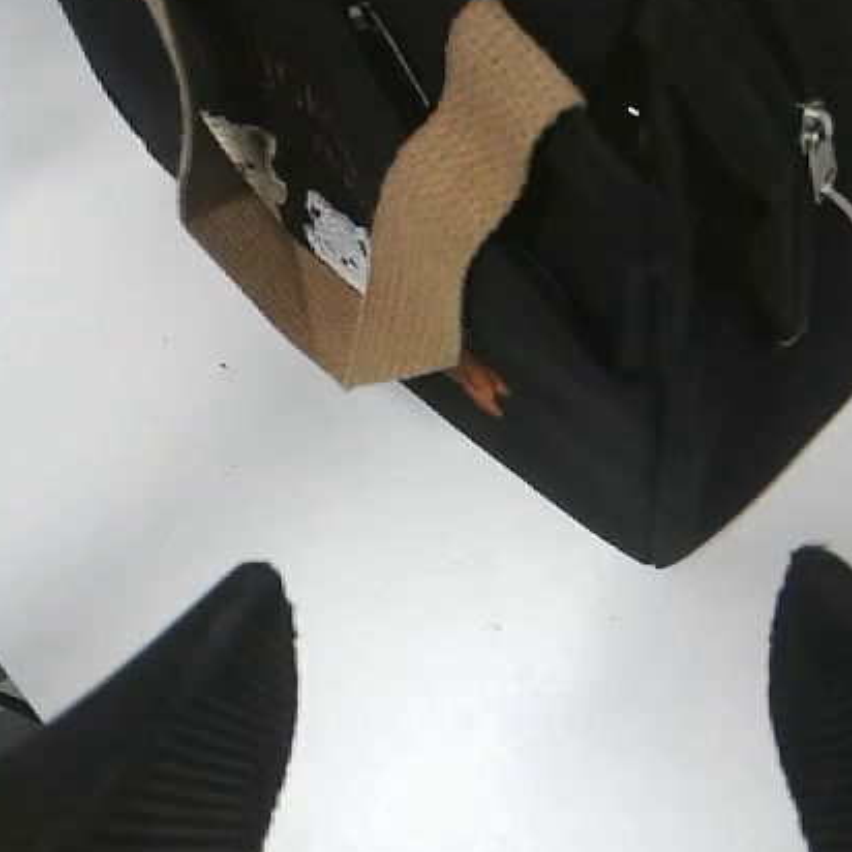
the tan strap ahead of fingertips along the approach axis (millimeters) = 116
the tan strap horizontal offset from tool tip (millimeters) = left 15
